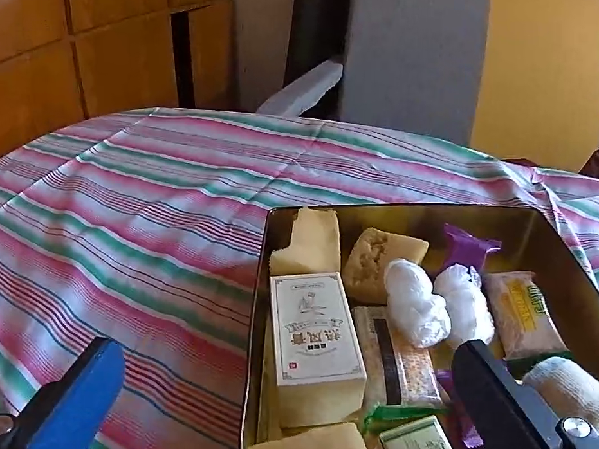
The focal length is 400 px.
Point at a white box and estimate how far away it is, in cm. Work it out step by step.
Pixel: (315, 339)
Edges: (275, 352), (358, 346)
Apparent size = √((358 − 275)² + (352 − 346)²) = 83 px
True size ≈ 5.0 cm
Depth = focal length × true size / apparent size = 400 × 5.0 / 83 = 24.1 cm
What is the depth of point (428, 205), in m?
0.35
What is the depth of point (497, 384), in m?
0.08
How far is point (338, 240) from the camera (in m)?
0.33
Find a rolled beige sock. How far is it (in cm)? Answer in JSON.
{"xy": [566, 384], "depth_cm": 19.0}
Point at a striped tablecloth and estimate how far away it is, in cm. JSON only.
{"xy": [109, 224], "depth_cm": 42.2}
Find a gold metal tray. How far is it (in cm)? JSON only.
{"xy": [254, 352], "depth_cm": 23.3}
